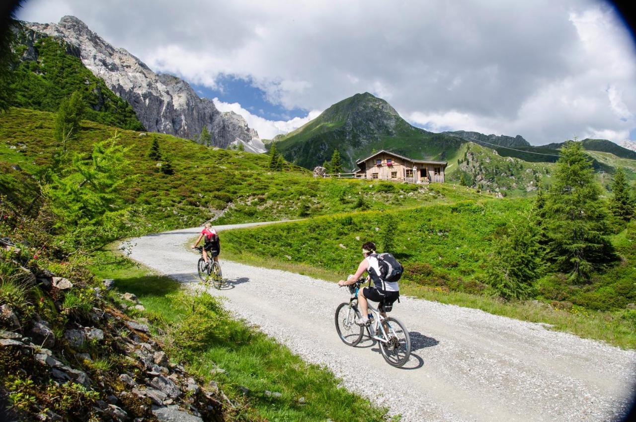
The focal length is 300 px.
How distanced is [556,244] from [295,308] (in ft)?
95.1

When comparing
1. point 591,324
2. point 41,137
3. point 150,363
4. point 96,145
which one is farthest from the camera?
point 41,137

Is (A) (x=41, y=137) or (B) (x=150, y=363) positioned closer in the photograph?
(B) (x=150, y=363)

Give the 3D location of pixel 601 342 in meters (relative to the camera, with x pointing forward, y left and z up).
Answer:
(7.85, -7.43, -3.44)

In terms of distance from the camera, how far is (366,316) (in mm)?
7598

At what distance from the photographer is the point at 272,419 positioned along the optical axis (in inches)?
199

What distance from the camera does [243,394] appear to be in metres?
5.31

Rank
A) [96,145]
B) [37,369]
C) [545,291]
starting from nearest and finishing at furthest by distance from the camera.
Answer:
[37,369], [96,145], [545,291]

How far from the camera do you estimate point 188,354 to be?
20.0 ft

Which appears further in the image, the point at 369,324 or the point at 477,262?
the point at 477,262

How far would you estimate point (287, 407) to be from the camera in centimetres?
545

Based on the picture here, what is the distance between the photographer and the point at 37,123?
6556cm

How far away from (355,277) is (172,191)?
1762 inches

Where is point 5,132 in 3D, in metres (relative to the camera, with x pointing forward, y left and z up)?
(55.06, 57.51, 14.39)

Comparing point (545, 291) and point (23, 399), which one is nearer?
point (23, 399)

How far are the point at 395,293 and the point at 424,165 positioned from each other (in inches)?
2569

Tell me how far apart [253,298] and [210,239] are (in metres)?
3.60

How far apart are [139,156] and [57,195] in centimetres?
6260

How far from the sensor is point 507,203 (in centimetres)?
3638

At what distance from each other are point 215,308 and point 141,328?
6.36ft

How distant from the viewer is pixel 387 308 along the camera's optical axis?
7227 millimetres

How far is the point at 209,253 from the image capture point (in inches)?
556

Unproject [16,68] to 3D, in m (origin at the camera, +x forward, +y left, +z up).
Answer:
(11.70, 11.78, 5.54)
